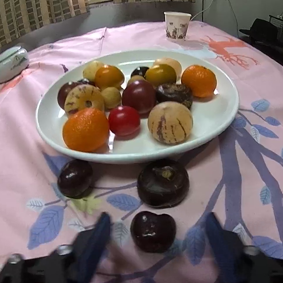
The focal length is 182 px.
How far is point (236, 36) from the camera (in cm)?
100.3
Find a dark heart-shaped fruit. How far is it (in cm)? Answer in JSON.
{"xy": [153, 231], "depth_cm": 11.5}
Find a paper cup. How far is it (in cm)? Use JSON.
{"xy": [178, 25], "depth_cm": 36.1}
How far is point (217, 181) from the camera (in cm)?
16.0
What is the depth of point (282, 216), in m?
0.134
